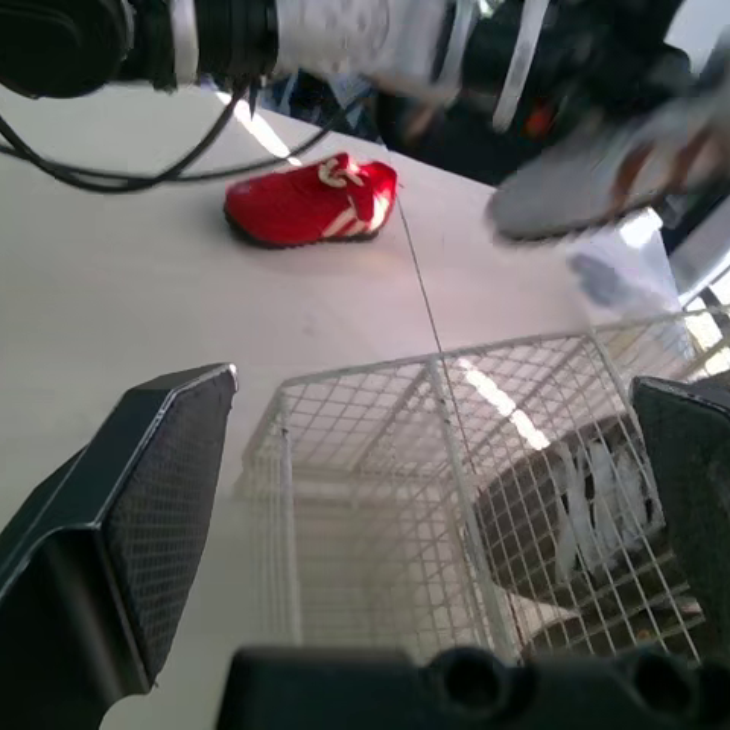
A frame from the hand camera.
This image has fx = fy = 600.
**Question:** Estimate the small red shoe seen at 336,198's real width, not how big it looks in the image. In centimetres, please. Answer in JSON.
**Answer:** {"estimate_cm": 6.7}

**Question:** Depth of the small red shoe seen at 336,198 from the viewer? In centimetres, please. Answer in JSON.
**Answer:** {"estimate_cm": 50.3}

